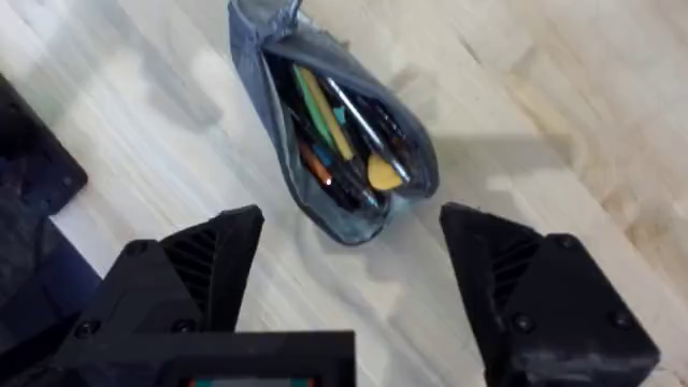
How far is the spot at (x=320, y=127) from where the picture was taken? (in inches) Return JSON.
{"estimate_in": 13.9}

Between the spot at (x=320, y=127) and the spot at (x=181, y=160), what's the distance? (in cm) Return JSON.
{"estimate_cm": 16.0}

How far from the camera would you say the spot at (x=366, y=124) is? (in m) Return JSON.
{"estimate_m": 0.345}

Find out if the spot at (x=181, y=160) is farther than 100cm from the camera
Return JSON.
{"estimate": false}

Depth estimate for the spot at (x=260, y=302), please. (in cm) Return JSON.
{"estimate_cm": 41.6}

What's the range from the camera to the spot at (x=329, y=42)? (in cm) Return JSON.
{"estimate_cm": 31.9}

